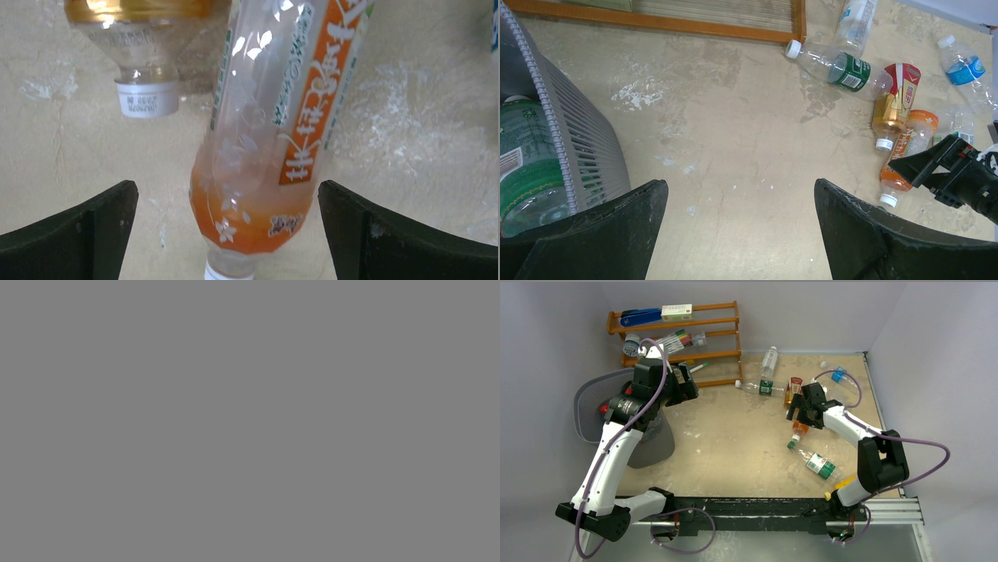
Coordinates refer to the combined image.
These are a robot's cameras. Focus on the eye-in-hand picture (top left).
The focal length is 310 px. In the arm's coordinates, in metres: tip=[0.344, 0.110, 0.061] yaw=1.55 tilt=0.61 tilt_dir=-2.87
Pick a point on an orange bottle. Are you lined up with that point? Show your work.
Orange bottle: at (279, 107)
Where the gripper would land if lowered straight down: (227, 187)
Offset right in the picture ≈ 0.023 m
Offset up in the picture ≈ 0.040 m
Picture right, in the arm's axes = (cos(yaw), sin(yaw)) = (cos(1.55), sin(1.55)) = (0.021, 1.000)
Picture up, in the arm's axes = (-sin(yaw), cos(yaw)) = (-1.000, 0.021)
Move = offset right * picture right + offset up * picture up = 0.023 * (0.021, 1.000) + 0.040 * (-1.000, 0.021) = (-0.040, 0.024) m
Goal = tip + move = (0.344, 0.110) + (-0.040, 0.024) = (0.304, 0.134) m
Length of the move = sqrt((-0.040)^2 + 0.024^2) = 0.047 m
Lined up (within 0.02 m)? 0.047 >= 0.02, so no
